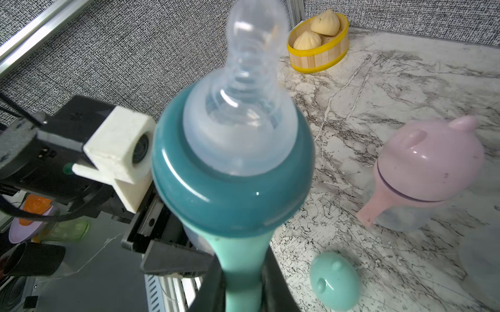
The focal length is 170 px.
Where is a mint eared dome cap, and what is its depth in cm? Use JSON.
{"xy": [333, 281], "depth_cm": 23.6}
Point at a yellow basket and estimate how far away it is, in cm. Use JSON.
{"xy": [315, 61], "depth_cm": 49.0}
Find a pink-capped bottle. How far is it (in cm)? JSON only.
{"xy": [425, 167], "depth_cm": 14.9}
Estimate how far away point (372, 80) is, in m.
0.426
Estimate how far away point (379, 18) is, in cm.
47.9
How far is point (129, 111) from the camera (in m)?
0.094
